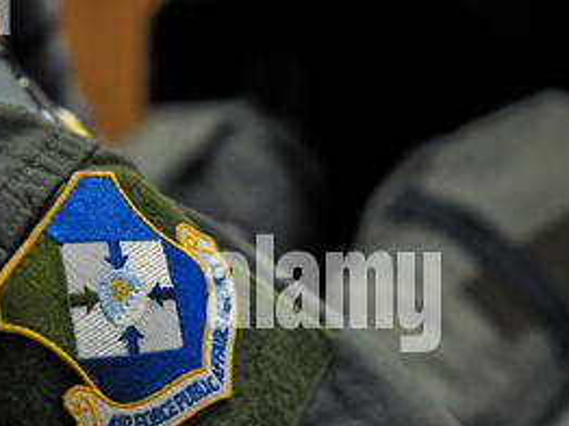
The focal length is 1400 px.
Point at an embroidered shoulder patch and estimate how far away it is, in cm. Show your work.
Position in the image: (122, 311)
Endpoints: (53, 207), (194, 414)
Size in the image = √((194 - 53)² + (414 - 207)²) = 250 px
Real size ≈ 7.7 cm
Depth = focal length × real size / size in the image = 1400 × 7.7 / 250 = 43.1 cm
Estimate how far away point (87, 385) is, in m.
0.43
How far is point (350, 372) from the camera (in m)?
0.48
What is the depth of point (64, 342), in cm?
42.7
